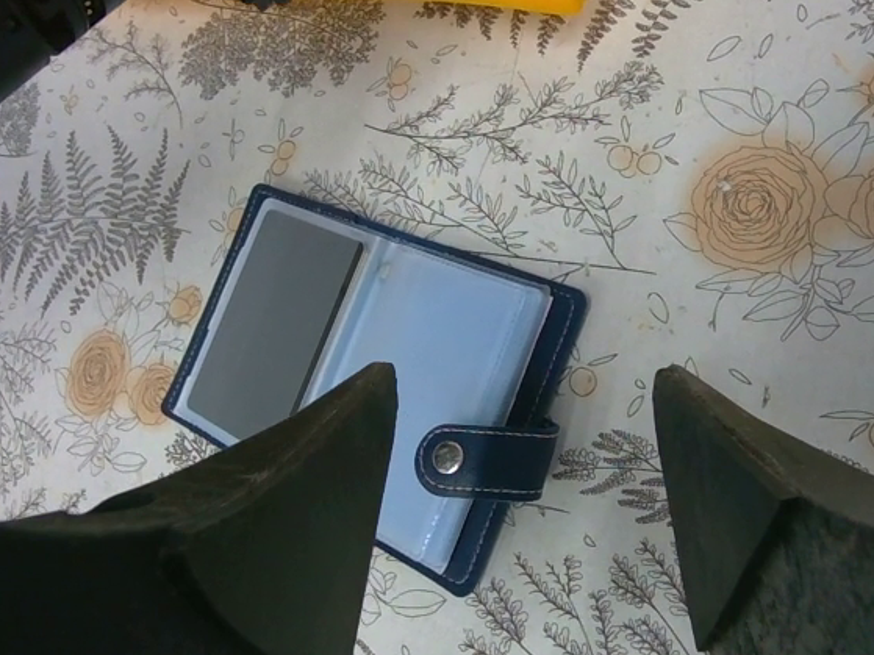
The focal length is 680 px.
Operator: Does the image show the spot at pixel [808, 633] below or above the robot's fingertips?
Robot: below
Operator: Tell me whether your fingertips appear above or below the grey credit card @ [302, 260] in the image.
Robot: below
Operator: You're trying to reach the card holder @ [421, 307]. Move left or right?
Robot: left
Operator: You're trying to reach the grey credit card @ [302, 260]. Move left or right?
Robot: left
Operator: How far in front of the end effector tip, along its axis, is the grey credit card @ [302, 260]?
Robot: 96 mm
